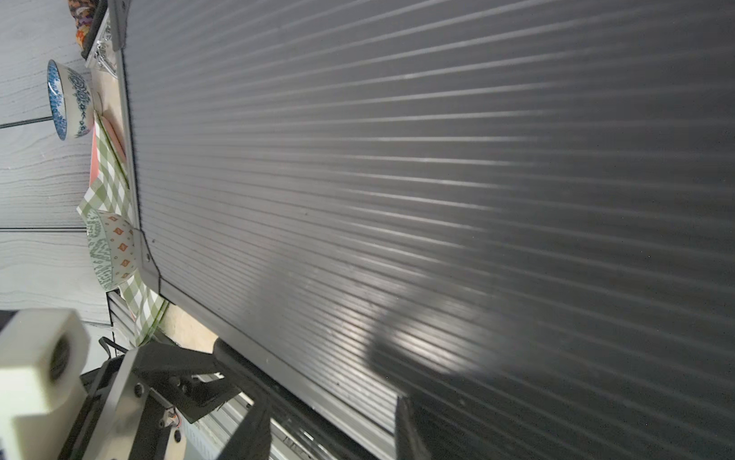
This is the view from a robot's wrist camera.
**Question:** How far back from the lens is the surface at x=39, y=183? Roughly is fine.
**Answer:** Around 53cm.

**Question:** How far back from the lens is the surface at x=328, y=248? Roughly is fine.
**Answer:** Around 10cm.

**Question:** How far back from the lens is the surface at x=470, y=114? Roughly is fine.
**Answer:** Around 7cm.

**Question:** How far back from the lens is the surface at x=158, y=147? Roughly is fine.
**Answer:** Around 16cm.

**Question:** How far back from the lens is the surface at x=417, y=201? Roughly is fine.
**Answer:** Around 8cm.

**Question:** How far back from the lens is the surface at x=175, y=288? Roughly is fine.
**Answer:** Around 18cm.

